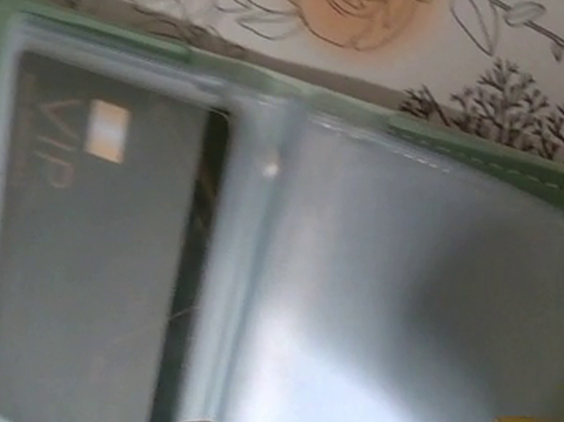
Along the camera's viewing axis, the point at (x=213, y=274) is 130 mm out.
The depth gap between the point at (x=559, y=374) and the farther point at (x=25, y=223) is 63 mm.
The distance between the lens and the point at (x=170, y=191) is 132 mm.
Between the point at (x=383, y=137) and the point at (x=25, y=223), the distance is 94 mm.
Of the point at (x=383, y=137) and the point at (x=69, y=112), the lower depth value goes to the point at (x=383, y=137).
